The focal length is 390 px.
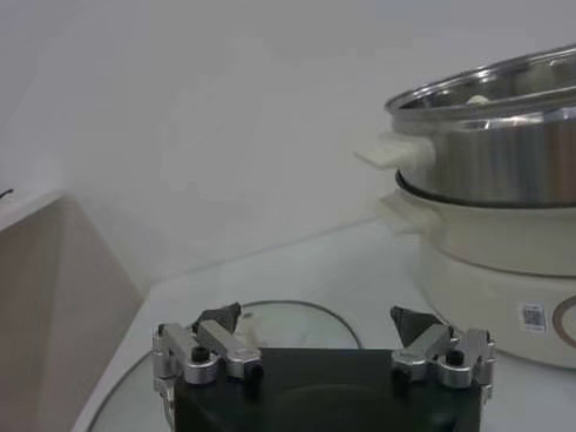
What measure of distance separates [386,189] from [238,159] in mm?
256

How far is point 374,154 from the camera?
0.321 m

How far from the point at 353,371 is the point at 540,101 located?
196 millimetres

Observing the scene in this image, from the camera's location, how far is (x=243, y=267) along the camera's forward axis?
65.0 cm

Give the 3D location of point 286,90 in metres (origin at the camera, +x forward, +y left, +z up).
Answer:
(0.603, 0.001, 0.195)

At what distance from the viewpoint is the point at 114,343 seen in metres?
0.748

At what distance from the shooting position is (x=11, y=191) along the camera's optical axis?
640 mm

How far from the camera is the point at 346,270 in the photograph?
0.549 meters

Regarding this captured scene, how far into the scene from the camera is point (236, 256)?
2.269 ft

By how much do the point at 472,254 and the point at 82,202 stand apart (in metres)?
0.602

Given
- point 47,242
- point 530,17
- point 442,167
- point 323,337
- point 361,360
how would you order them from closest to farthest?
point 361,360 → point 442,167 → point 323,337 → point 530,17 → point 47,242

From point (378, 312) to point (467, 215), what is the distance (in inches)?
7.51

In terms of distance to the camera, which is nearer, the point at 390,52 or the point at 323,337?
the point at 323,337

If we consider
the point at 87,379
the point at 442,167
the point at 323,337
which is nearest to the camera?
the point at 442,167

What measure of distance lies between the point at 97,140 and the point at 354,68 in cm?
41.9

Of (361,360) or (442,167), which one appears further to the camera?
(442,167)

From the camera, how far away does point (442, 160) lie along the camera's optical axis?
0.287 meters

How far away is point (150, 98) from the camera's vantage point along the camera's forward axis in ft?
1.971

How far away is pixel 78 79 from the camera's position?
1.932 ft

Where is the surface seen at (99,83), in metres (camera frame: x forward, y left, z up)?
(0.592, 0.286, 0.200)

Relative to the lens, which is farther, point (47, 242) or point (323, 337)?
point (47, 242)

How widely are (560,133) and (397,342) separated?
0.249 m

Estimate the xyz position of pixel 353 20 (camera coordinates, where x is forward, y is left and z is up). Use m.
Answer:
(0.572, -0.099, 0.291)
